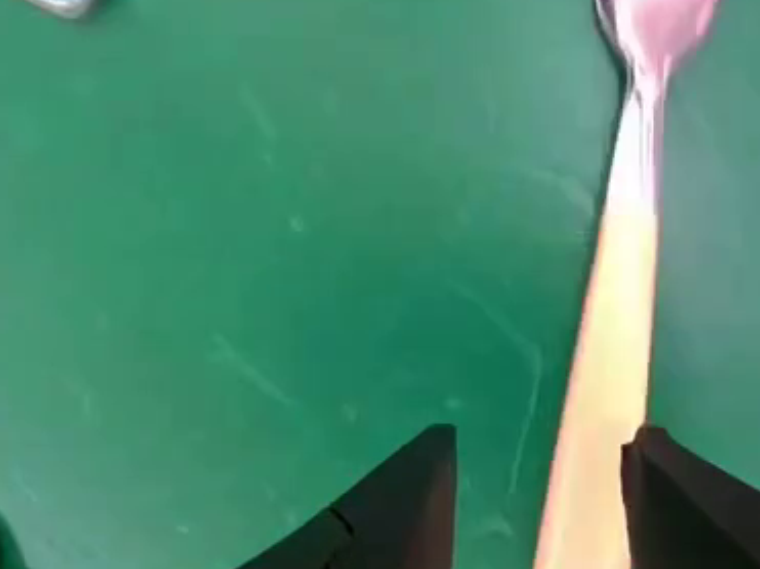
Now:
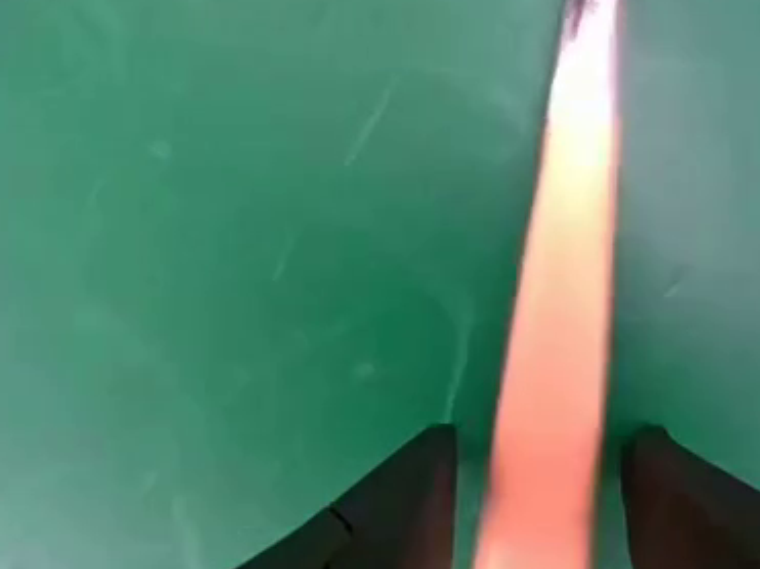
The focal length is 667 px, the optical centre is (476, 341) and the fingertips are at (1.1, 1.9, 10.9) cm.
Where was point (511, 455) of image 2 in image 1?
[569, 472]
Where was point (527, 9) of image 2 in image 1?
[592, 123]
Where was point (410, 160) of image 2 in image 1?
[498, 234]
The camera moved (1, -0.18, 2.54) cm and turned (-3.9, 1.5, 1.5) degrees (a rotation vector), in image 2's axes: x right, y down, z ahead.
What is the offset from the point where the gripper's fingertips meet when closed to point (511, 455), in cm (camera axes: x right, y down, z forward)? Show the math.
Match in image 1: (569, 472)
Lens distortion: small
Corrected for the turn = (569, 472) rotated by (3.9, -1.5, -1.5) degrees = (553, 423)
Parallax in x = 553 - 511 = 42 px
Pixels from centre = 553 - 476 = 77 px
Depth = (focal length × move right - pixels from centre × move ahead) / parallax = (667 × 1 - 77 × 2.54) / 42 = (667 - 195.58) / 42 = 471.42 / 42 = 11.2 cm
Right of the camera = (x - centre x) × depth / focal length = (511 - 476) × 11.2 / 667 = 0.6 cm
Down from the camera = (y - centre y) × depth / focal length = (455 - 341) × 11.2 / 667 = 1.9 cm
From the fingertips = (right, down, depth) - fingertips = (0.6, 1.9, 11.2) - (1.1, 1.9, 10.9) = (-0.5, 0.0, 0.3) cm
Would the fingertips close on that exact spot? yes
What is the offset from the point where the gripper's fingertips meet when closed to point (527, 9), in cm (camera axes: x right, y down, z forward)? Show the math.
Match in image 1: (592, 123)
Lens distortion: small
Corrected for the turn = (592, 123) rotated by (3.9, -1.5, -1.5) degrees = (570, 70)
Parallax in y = 70 - 9 = 61 px
Pixels from centre = 70 - 341 = -271 px
Depth = (focal length × move down - pixels from centre × move ahead) / parallax = (667 × (-0.18) - (-271) × 2.54) / 61 = (-120.06 - (-688.34)) / 61 = 568.28 / 61 = 9.3 cm
Right of the camera = (x - centre x) × depth / focal length = (527 - 476) × 9.3 / 667 = 0.7 cm
Down from the camera = (y - centre y) × depth / focal length = (9 - 341) × 9.3 / 667 = -4.6 cm
From the fingertips = (right, down, depth) - fingertips = (0.7, -4.6, 9.3) - (1.1, 1.9, 10.9) = (-0.4, -6.5, -1.6) cm
Would the fingertips close on that exact spot? no
